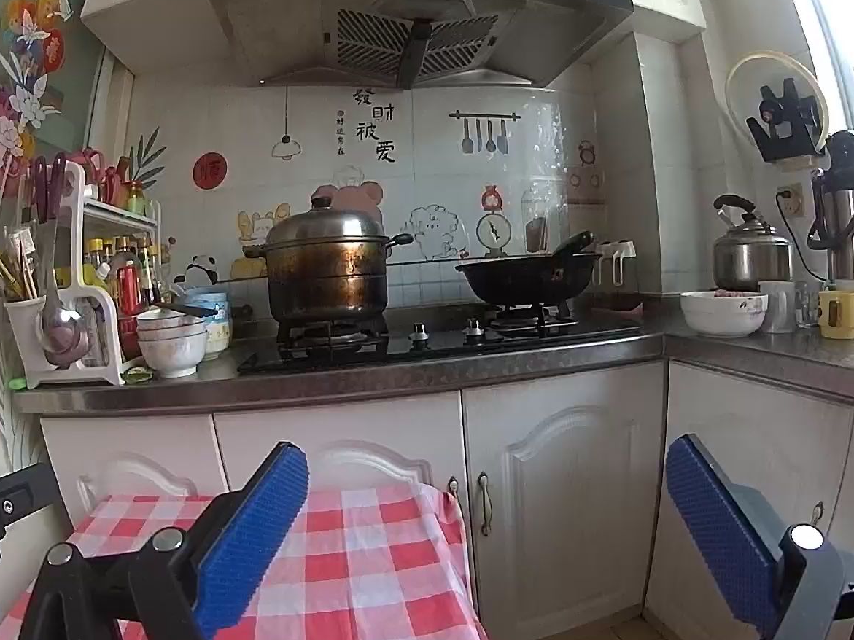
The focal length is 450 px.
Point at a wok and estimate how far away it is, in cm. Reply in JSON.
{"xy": [555, 278], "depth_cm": 86.1}
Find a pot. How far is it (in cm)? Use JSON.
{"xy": [324, 258], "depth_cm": 78.2}
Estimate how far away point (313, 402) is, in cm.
63.8
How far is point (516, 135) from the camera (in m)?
1.238
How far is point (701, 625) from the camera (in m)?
0.687
